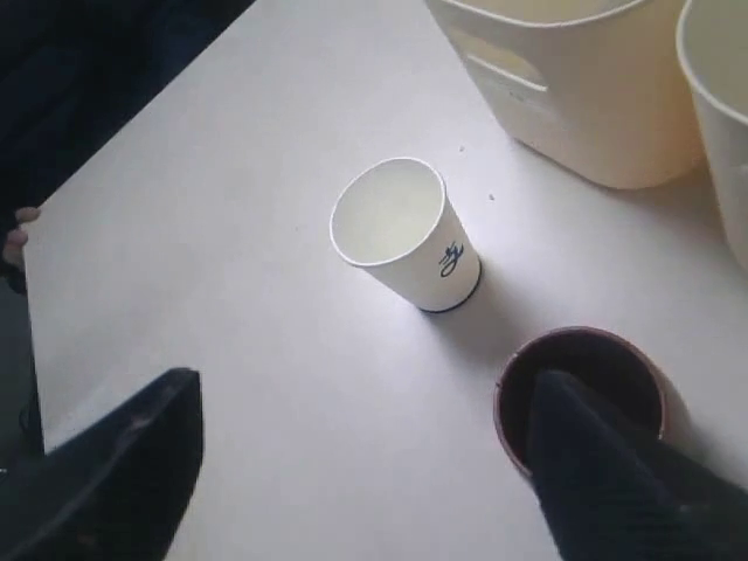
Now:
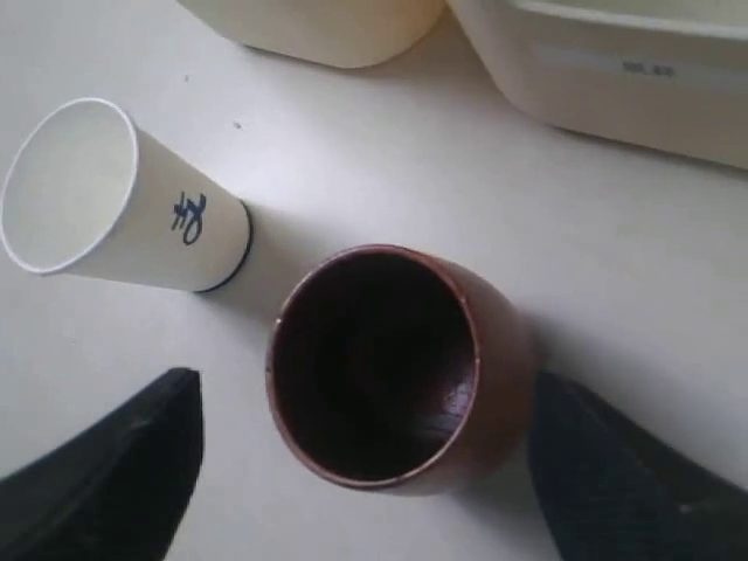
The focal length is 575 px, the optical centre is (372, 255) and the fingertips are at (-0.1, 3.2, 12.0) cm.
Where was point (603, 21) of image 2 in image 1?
out of view
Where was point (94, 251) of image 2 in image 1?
[392, 263]
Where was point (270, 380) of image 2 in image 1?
[497, 393]
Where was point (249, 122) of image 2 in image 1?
[501, 197]
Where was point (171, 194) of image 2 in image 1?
[447, 240]
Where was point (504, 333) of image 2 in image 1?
[678, 426]
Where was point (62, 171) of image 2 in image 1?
[374, 198]
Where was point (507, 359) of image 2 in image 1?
[676, 442]
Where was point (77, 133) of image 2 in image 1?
[395, 178]
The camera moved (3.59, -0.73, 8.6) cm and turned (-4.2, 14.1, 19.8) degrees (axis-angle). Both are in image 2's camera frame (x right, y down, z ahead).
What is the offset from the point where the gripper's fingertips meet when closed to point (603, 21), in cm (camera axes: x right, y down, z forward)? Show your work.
In image 1: out of view, so can't triangulate
Estimated depth ≈ 14.3 cm
Right of the camera = (x - centre x) * depth / focal length = (603 - 372) * 14.3 / 575 = 5.7 cm
Down from the camera = (y - centre y) * depth / focal length = (21 - 255) * 14.3 / 575 = -5.8 cm
Offset = (right, down, depth) - fingertips = (5.7, -5.8, 14.3) - (-0.1, 3.2, 12.0) = (5.8, -9.0, 2.3) cm
Would closing now pinch that exact spot? no
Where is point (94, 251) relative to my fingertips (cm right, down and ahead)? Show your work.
In image 1: (392, 263)
Lens distortion: small
With the camera's turn undone = (392, 263) rotated by (4.2, -14.1, -19.8) degrees = (246, 238)
Shift in x = 246 - 94 = 152 px
Pixels from centre = 246 - 372 = -126 px
Depth = (focal length * move right - pixels from centre * move ahead) / shift = (575 * 3.59 - (-126) * 8.6) / 152 = (2064.25 - (-1083.6)) / 152 = 3147.85 / 152 = 20.7 cm
Right of the camera = (x - centre x) * depth / focal length = (94 - 372) * 20.7 / 575 = -10.0 cm
Down from the camera = (y - centre y) * depth / focal length = (251 - 255) * 20.7 / 575 = -0.1 cm
Offset = (right, down, depth) - fingertips = (-10.0, -0.1, 20.7) - (-0.1, 3.2, 12.0) = (-9.9, -3.3, 8.7) cm
Would closing now pinch that exact spot? no
